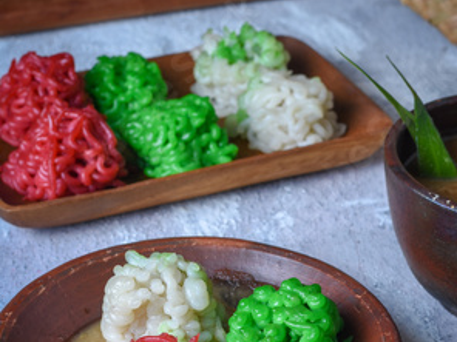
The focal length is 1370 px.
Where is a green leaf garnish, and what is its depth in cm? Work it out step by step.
Position in the image: (419, 131)
Edge pixels: (340, 51), (451, 177)
Span in pixels = √((451 − 340)² + (177 − 51)²) = 168 px
Actual span ≈ 7.9 cm
Depth = focal length × actual span / span in pixels = 1370 × 7.9 / 168 = 64.4 cm
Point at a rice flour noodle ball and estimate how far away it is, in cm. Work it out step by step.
Position in the image: (159, 304)
Edge pixels: (102, 307), (216, 301)
Span in pixels = √((216 − 102)² + (307 − 301)²) = 114 px
Actual span ≈ 4.9 cm
Depth = focal length × actual span / span in pixels = 1370 × 4.9 / 114 = 58.9 cm
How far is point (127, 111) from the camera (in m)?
0.767
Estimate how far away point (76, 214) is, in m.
0.715
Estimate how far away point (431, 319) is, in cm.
67.5
